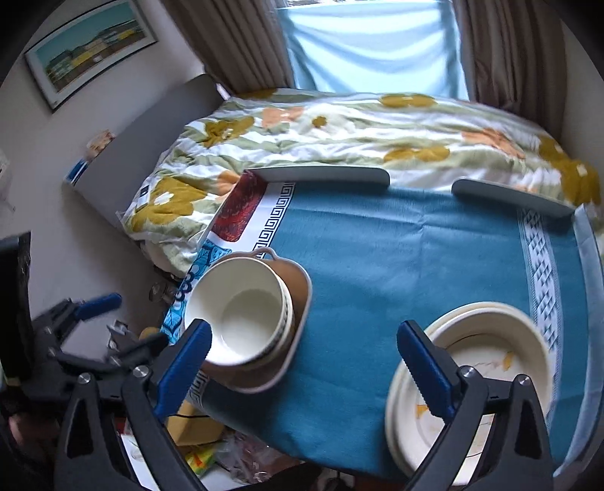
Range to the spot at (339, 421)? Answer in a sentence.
Measured from the camera, the spot at (339, 421) is 19.5 centimetres away.
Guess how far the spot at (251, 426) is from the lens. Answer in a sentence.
From the viewpoint of this photo, the spot at (251, 426) is 21.3 centimetres away.
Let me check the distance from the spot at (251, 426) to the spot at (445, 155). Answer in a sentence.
The real-world distance between the spot at (251, 426) and the spot at (445, 155) is approximately 75.3 centimetres.
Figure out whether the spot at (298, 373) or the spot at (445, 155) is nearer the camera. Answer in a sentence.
Looking at the spot at (445, 155) and the spot at (298, 373), the camera sits closer to the spot at (298, 373).
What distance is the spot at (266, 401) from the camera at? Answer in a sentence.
By my estimate, the spot at (266, 401) is 22.7 centimetres from the camera.
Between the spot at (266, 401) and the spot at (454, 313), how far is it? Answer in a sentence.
The straight-line distance between the spot at (454, 313) and the spot at (266, 401) is 22.4 centimetres.
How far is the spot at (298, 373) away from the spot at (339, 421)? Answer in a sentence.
The distance separating the spot at (298, 373) and the spot at (339, 421) is roughly 7.3 centimetres.
